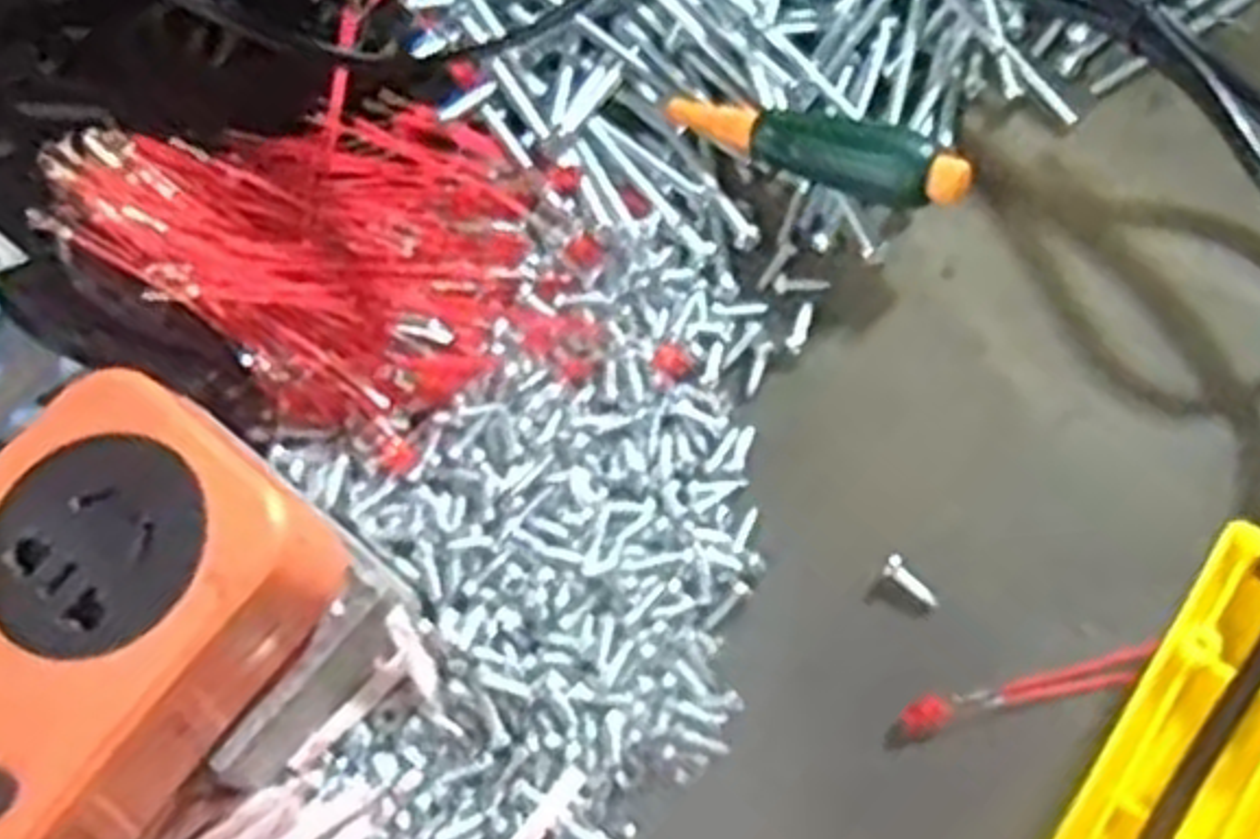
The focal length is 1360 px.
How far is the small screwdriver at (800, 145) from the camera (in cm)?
32.4
